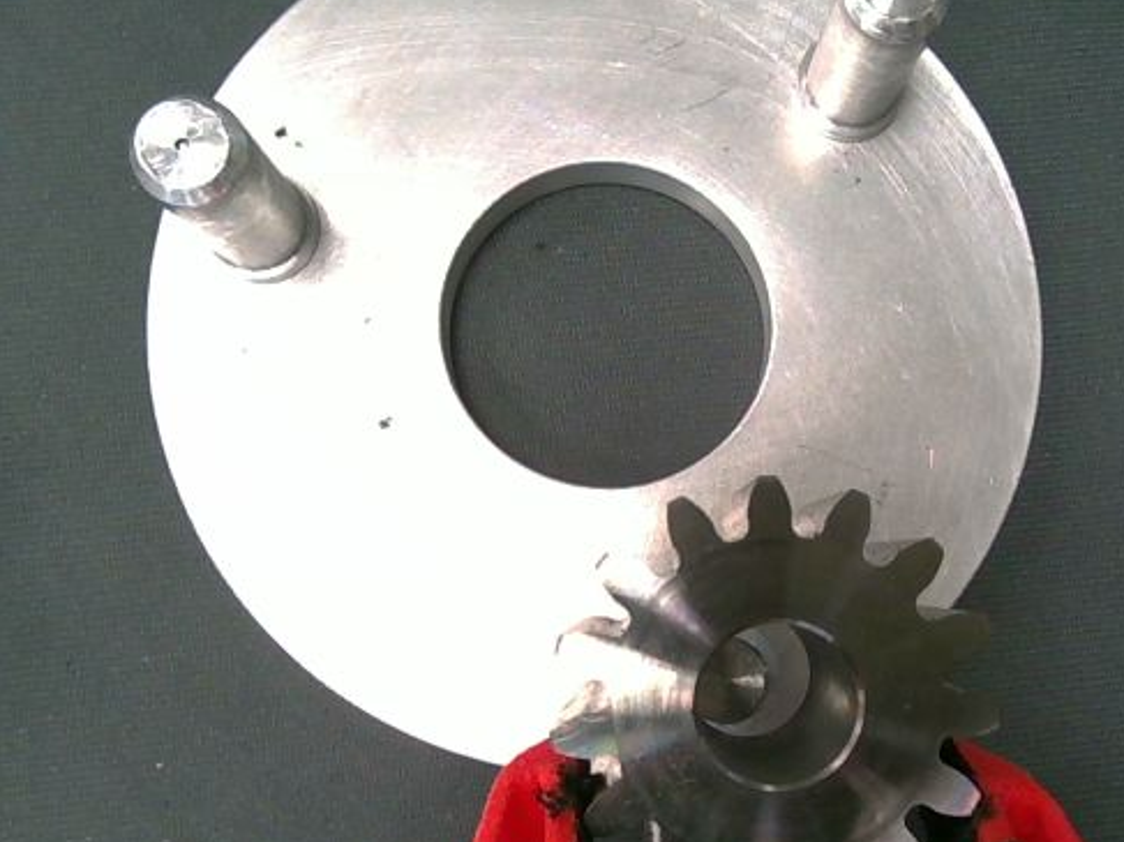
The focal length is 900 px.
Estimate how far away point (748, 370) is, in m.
0.143
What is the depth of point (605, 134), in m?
0.136
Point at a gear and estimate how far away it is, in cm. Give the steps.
Position in the image: (721, 743)
Opposite edges: (583, 690), (995, 722)
Apparent size = √((995 − 583)² + (722 − 690)²) = 413 px
Physical size ≈ 3.9 cm
Distance from the camera = focal length × physical size ÷ apparent size = 900 × 3.9 ÷ 413 = 8.5 cm
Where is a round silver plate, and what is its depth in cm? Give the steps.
Position in the image: (418, 566)
Opposite edges: (151, 374), (1037, 374)
Apparent size = 1037 − 151 = 886 px
Physical size ≈ 13.3 cm
Distance from the camera = focal length × physical size ÷ apparent size = 900 × 13.3 ÷ 886 = 13.5 cm
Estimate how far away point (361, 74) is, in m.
0.132
